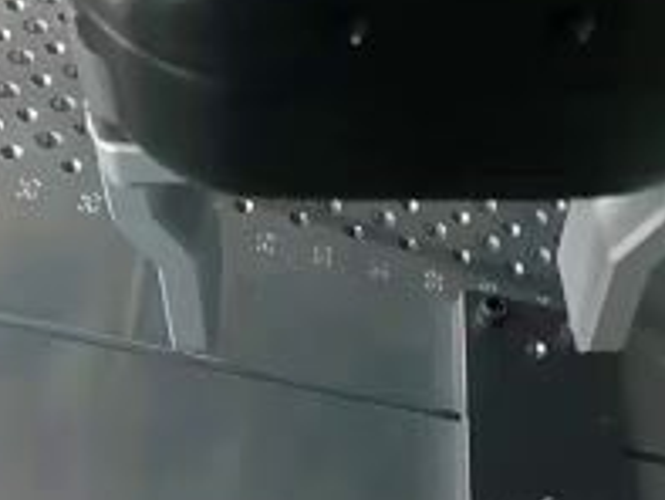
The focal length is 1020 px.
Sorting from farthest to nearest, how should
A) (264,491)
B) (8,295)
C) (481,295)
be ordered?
(481,295) → (8,295) → (264,491)

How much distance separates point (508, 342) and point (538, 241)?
0.194 ft

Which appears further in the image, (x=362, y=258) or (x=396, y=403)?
(x=362, y=258)

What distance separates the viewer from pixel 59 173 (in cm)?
34.4

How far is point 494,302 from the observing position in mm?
344

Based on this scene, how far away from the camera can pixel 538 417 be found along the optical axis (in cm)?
31.9

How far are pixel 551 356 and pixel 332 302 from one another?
0.074m

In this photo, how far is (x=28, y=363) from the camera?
0.955 feet

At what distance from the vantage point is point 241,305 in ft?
1.067

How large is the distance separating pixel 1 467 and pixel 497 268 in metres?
0.183

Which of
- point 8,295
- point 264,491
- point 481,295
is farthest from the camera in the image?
point 481,295

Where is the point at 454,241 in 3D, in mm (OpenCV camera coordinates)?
(44, -3, 371)

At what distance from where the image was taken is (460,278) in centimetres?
35.8

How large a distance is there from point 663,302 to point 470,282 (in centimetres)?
7.5

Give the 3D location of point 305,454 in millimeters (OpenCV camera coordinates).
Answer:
(-8, 59, 294)

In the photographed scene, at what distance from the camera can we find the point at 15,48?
0.381 metres

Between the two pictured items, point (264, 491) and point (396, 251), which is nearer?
point (264, 491)

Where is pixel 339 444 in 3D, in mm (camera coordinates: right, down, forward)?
(2, 57, 298)

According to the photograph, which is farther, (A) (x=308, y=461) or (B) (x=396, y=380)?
(B) (x=396, y=380)

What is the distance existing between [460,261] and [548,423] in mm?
71

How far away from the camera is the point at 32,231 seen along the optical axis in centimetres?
32.4

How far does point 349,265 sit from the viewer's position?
34.9 cm

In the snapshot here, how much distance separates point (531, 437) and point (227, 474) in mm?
95
